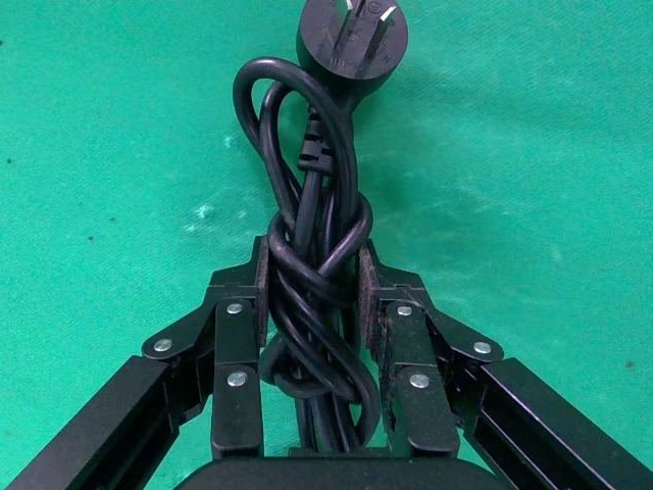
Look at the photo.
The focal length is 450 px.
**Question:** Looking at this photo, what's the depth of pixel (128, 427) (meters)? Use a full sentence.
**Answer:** As far as I can tell, pixel (128, 427) is 0.087 metres from the camera.

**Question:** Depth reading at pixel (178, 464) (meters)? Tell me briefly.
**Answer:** Pixel (178, 464) is at a depth of 0.196 metres.

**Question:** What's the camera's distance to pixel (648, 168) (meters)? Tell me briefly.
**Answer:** The camera depth at pixel (648, 168) is 0.180 metres.

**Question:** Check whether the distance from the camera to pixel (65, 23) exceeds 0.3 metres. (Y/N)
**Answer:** N

